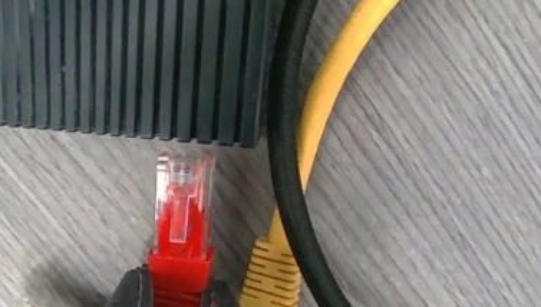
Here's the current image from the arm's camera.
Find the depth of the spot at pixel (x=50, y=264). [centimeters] 15.1 centimeters.
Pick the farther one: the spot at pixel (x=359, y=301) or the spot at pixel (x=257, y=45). The spot at pixel (x=359, y=301).
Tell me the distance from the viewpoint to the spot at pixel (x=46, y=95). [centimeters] 11.9 centimeters.
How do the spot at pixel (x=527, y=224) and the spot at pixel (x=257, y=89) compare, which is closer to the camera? The spot at pixel (x=257, y=89).
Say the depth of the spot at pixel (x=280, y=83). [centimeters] 13.1 centimeters.
